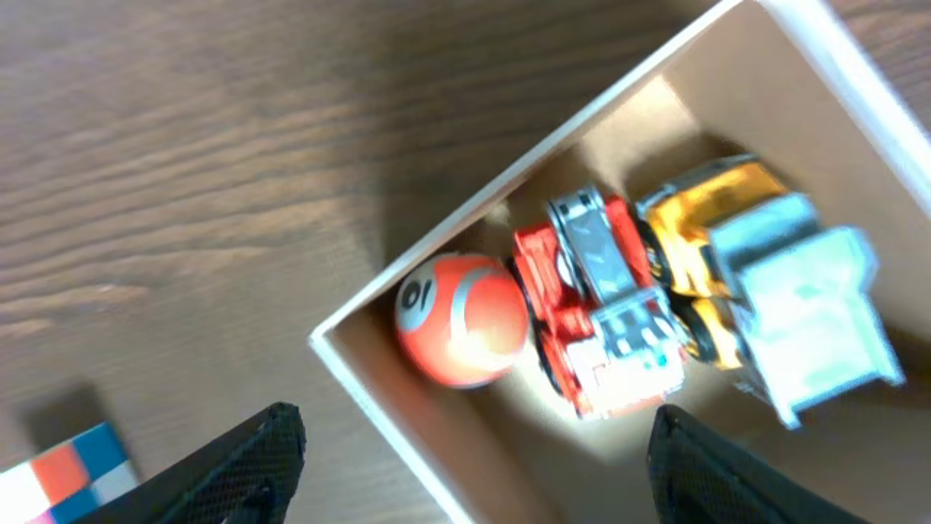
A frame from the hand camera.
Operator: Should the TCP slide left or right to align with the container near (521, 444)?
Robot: right
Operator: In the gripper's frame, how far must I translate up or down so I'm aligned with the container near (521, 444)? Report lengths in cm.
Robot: down: 13.0
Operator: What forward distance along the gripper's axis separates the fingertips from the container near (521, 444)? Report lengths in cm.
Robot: 11.7
